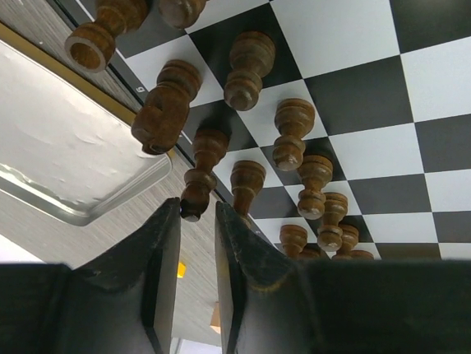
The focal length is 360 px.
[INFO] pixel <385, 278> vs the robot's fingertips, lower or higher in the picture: lower
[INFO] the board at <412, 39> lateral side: right
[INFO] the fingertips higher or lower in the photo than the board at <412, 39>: lower
